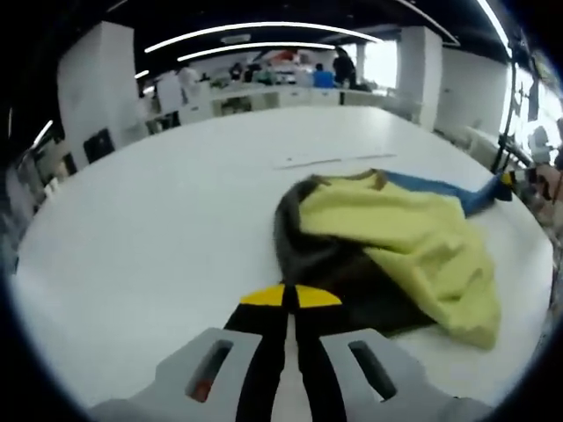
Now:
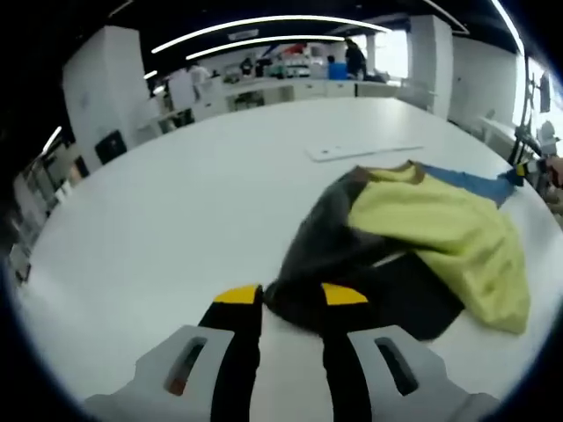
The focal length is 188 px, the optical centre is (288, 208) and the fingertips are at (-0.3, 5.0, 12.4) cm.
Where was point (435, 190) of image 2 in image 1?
[395, 197]
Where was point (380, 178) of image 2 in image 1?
[336, 186]
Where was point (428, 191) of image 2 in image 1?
[387, 198]
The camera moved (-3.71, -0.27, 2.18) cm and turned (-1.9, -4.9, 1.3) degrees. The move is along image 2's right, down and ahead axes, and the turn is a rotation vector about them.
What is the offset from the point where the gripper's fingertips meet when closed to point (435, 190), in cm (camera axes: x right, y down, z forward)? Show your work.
Same point in image 1: (395, 197)
Lens distortion: too large to triangulate
Estimated depth ≈ 22.1 cm
Right of the camera ≈ 22.5 cm
Down from the camera ≈ -2.8 cm
From the fingertips = (right, down, depth) − fingertips = (22.5, -2.8, 22.1) − (-0.3, 5.0, 12.4) = (22.8, -7.8, 9.7) cm
Between the fingers? no
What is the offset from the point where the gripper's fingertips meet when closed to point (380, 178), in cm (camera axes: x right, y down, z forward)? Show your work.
Same point in image 1: (336, 186)
Lens distortion: too large to triangulate
Estimated depth ≈ 25.3 cm
Right of the camera ≈ 13.6 cm
Down from the camera ≈ -4.4 cm
From the fingertips = (right, down, depth) − fingertips = (13.6, -4.4, 25.3) − (-0.3, 5.0, 12.4) = (13.9, -9.4, 12.9) cm
Between the fingers? no
